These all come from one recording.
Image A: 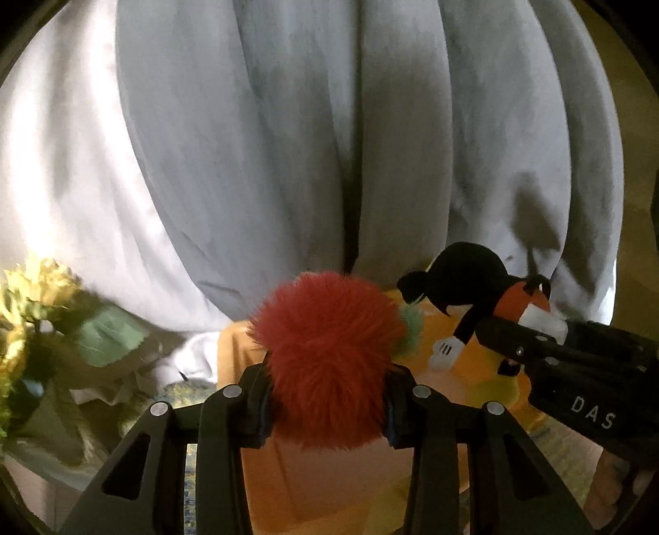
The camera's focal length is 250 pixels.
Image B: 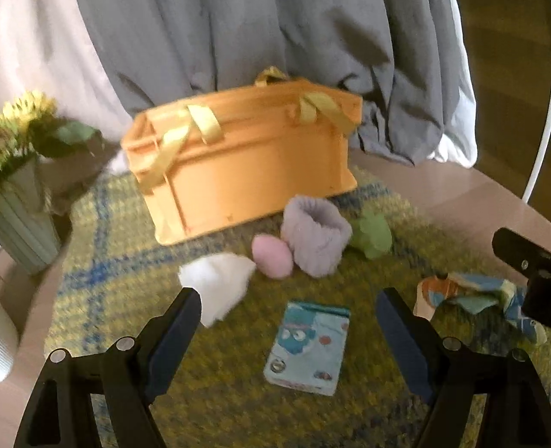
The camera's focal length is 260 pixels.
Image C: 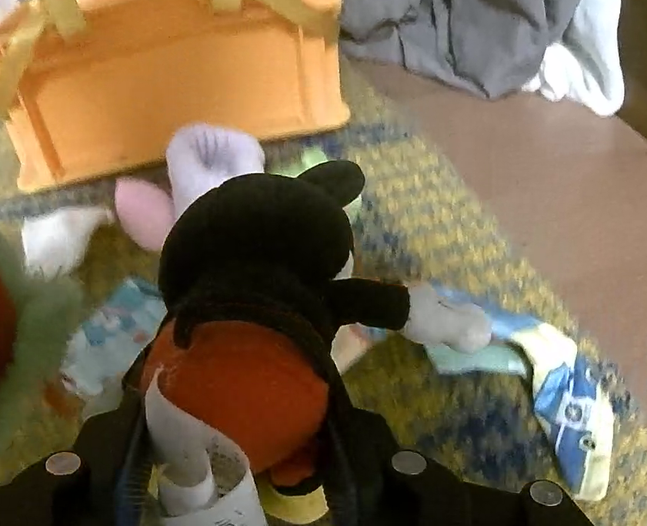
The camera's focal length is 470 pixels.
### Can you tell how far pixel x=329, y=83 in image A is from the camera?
around 18.9 centimetres

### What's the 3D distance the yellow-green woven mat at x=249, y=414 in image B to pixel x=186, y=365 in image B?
around 6.9 centimetres

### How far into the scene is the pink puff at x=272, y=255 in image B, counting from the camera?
around 25.3 centimetres

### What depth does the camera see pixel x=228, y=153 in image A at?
around 16.3 centimetres

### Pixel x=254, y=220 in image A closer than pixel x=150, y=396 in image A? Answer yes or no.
yes

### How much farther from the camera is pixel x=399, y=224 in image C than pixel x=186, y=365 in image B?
11.1 centimetres

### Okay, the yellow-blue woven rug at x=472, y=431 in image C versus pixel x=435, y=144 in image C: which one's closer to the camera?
the yellow-blue woven rug at x=472, y=431 in image C

